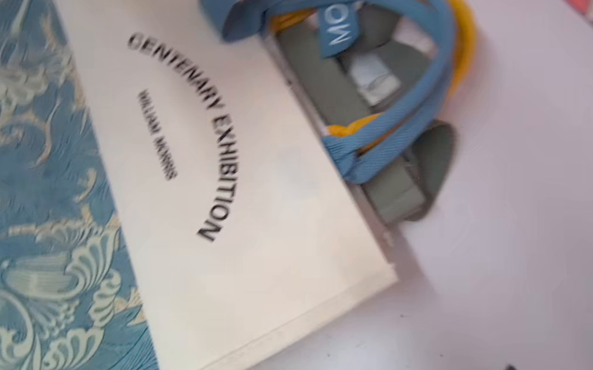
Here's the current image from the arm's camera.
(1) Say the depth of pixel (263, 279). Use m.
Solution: About 0.252 metres.
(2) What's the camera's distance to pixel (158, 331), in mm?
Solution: About 237 millimetres.
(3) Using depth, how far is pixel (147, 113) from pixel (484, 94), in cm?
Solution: About 31.3 centimetres.
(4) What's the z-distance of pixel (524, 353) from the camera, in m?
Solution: About 0.270 metres.
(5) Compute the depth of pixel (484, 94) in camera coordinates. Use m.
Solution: About 0.382 metres.
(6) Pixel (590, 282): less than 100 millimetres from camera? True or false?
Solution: False.
